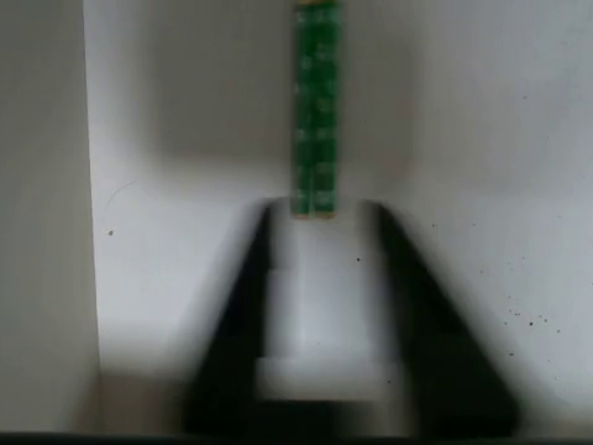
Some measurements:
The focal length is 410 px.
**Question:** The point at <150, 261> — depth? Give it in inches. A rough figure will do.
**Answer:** about 7 in

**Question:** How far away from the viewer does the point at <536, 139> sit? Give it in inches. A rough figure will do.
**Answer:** about 6 in

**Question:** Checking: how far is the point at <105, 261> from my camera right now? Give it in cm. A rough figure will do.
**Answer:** about 17 cm

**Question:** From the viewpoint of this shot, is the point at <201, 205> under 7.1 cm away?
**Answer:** no

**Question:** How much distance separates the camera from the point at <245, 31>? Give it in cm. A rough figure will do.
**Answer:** about 14 cm

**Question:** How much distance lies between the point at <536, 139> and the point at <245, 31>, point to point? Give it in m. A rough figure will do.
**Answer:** about 0.12 m

